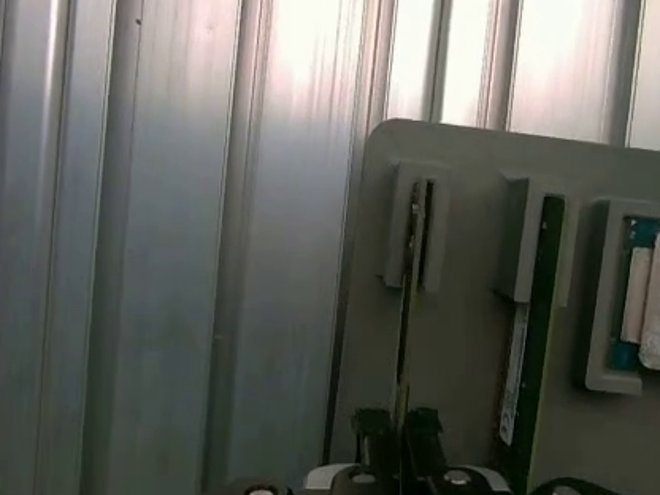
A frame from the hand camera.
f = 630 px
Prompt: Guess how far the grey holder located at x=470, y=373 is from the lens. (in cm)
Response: 19.6 centimeters

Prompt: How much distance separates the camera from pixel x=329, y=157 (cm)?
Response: 20.1 centimeters

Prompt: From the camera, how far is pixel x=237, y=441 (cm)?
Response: 20.8 centimeters

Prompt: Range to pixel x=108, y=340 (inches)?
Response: 8.2 inches

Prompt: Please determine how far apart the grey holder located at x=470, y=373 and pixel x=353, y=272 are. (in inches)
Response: 1.9 inches

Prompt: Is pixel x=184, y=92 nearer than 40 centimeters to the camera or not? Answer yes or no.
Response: yes

